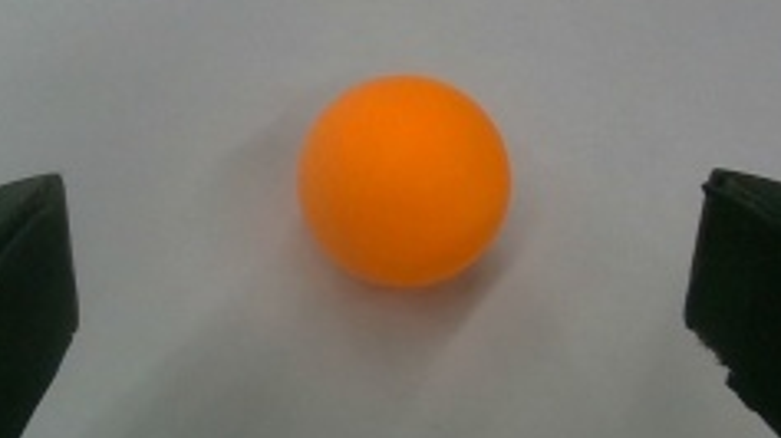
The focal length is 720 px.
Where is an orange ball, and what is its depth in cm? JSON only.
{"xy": [403, 156], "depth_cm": 12.2}
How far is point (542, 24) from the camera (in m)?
0.194
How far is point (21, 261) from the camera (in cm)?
7.5
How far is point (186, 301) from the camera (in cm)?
14.1
